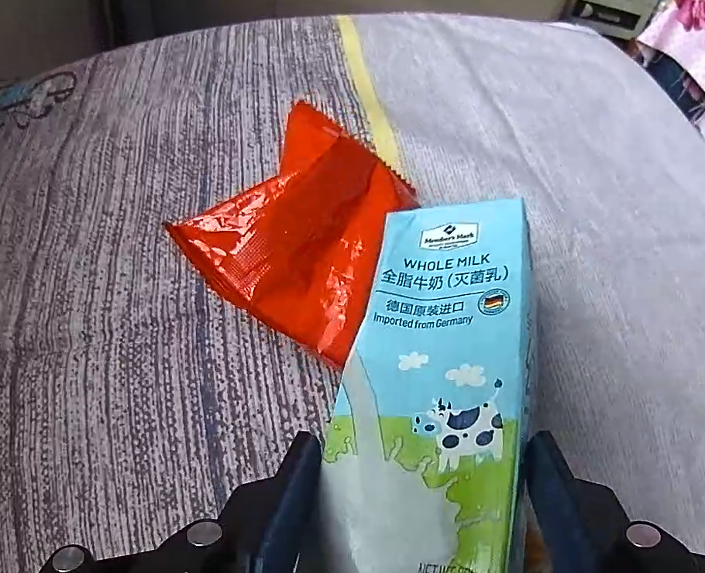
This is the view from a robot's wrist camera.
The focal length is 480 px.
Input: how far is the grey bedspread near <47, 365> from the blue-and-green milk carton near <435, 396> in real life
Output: 0.15 meters
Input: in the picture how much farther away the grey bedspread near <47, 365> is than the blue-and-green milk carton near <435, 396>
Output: 0.05 meters
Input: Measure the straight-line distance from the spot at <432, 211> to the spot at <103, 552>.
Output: 0.16 meters
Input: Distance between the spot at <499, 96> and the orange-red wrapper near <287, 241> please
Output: 0.18 meters
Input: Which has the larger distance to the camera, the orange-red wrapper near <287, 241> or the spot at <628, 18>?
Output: the spot at <628, 18>
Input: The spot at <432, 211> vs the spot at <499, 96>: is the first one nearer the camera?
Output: yep
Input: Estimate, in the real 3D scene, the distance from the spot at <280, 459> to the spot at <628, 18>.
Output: 1.59 meters
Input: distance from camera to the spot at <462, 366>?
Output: 0.11 meters
